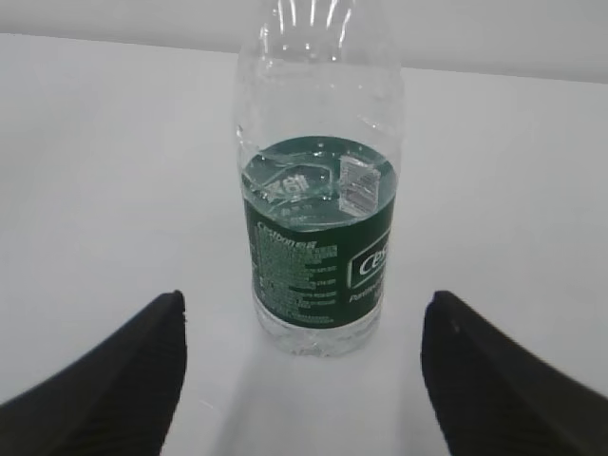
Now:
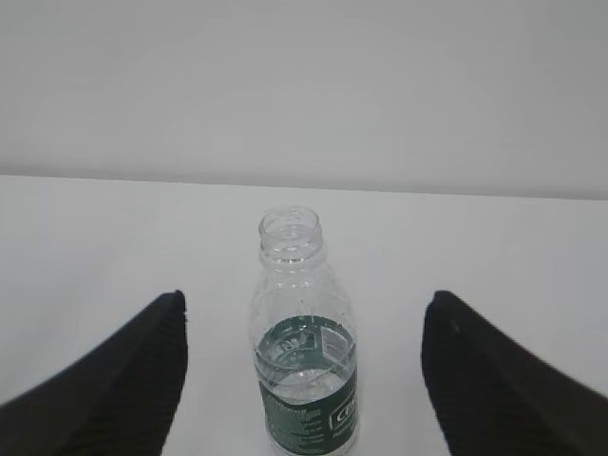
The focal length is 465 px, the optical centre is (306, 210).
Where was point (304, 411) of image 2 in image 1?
[312, 246]
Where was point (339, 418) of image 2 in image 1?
[363, 270]
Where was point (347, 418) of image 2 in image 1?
[373, 274]
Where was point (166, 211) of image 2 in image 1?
[148, 73]
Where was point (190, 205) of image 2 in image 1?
[178, 70]
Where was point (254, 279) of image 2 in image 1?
[250, 145]
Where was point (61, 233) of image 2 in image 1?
[17, 87]
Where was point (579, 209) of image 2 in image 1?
out of view
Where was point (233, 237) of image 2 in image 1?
[227, 103]
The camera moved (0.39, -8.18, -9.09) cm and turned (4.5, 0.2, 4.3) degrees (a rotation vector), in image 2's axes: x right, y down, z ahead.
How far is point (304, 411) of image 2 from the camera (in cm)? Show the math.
Match in image 1: (312, 246)
Lens distortion: small
Without the rotation = (312, 246) rotated by (-4.5, -0.2, -4.3) degrees = (315, 283)
Shift in y = 283 - 411 = -128 px
Pixels from centre = 283 - 210 = 73 px
Depth = (focal length · move down - pixels from centre · move ahead) / shift = (465 · (-8.18) - 73 · (-9.09)) / (-128) = (-3803.7 - (-663.57)) / (-128) = -3140.13 / (-128) = 24.5 cm
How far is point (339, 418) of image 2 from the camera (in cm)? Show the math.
Match in image 1: (363, 270)
Lens distortion: small
Without the rotation = (363, 270) rotated by (-4.5, -0.2, -4.3) degrees = (368, 303)
Shift in y = 303 - 418 = -115 px
Pixels from centre = 303 - 210 = 93 px
Depth = (focal length · move down - pixels from centre · move ahead) / shift = (465 · (-8.18) - 93 · (-9.09)) / (-115) = (-3803.7 - (-845.37)) / (-115) = -2958.33 / (-115) = 25.7 cm
